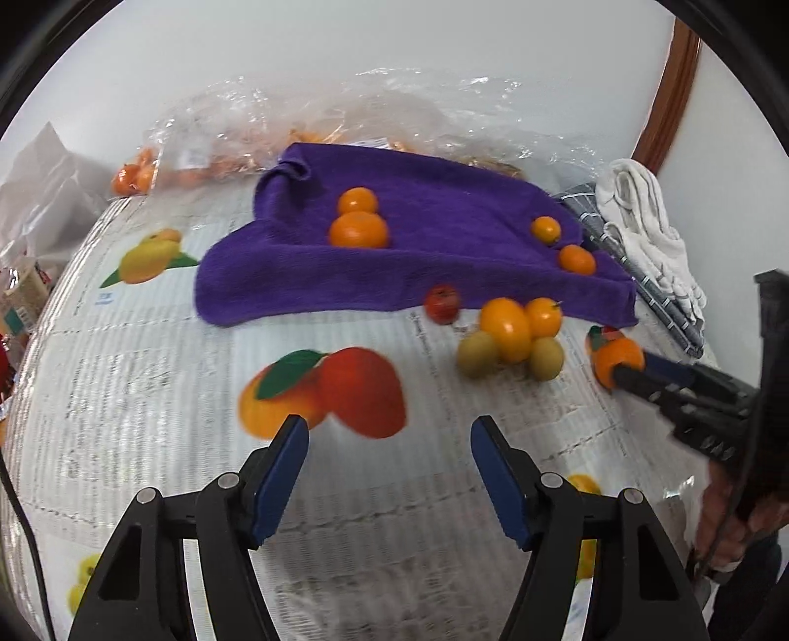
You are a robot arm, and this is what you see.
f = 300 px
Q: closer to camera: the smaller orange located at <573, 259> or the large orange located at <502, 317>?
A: large orange
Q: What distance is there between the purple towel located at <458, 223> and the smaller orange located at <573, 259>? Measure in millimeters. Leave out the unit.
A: 120
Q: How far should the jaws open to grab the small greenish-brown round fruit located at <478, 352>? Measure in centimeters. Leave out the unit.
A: 2.5
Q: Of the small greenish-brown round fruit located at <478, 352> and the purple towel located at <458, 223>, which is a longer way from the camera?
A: purple towel
